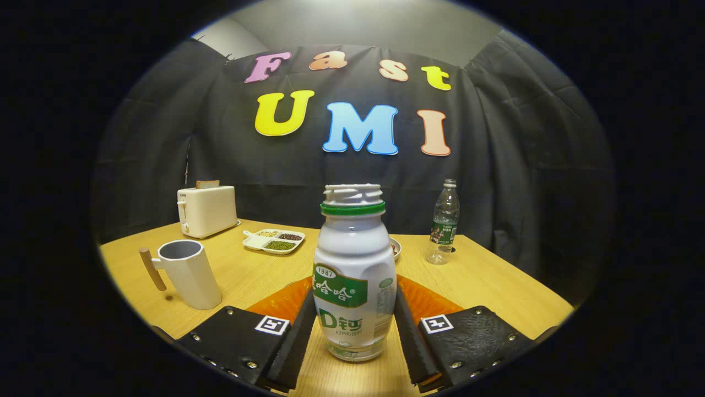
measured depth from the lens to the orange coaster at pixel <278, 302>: 3.6 inches
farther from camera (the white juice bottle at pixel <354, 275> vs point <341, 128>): Point <341, 128>
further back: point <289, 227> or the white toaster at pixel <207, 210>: Point <289, 227>
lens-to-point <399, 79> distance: 27.7 inches
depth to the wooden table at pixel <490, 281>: 10.5 inches
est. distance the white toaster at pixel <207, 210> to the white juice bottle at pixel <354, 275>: 19.7 inches
